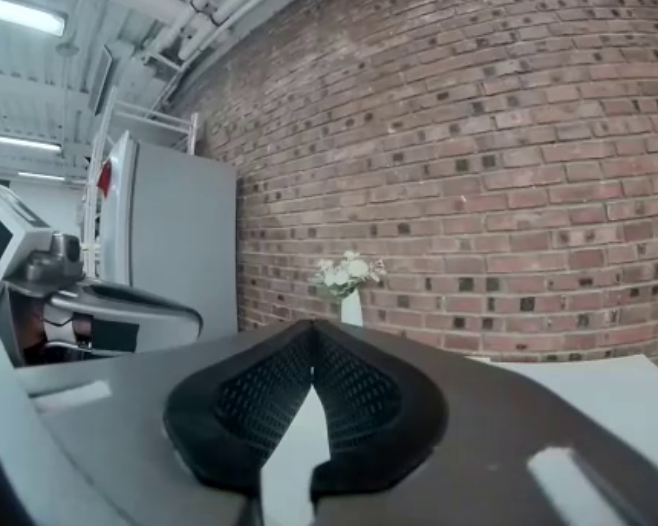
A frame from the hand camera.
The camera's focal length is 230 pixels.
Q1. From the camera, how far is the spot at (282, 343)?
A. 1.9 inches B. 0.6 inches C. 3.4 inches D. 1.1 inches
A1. C.

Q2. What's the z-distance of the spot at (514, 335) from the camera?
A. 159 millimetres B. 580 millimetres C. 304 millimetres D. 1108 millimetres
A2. B.

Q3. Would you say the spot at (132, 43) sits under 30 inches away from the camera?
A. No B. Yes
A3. A.

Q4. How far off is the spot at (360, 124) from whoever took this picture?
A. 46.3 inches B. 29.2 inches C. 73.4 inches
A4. B.

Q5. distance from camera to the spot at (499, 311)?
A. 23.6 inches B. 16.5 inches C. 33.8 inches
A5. A.

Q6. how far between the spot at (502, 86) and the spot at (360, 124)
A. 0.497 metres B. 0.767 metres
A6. A.

